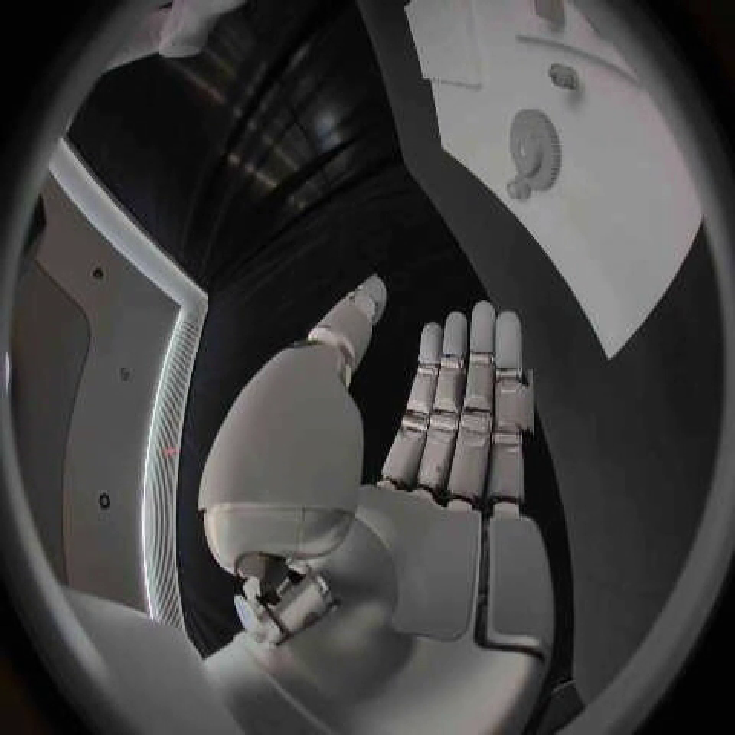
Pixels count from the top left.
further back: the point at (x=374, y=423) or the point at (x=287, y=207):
The point at (x=287, y=207)
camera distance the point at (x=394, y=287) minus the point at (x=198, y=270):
-0.566 m
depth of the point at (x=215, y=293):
1.562 m
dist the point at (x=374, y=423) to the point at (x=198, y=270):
1.860 m
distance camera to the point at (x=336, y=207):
1.150 m
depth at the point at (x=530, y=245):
0.181 m
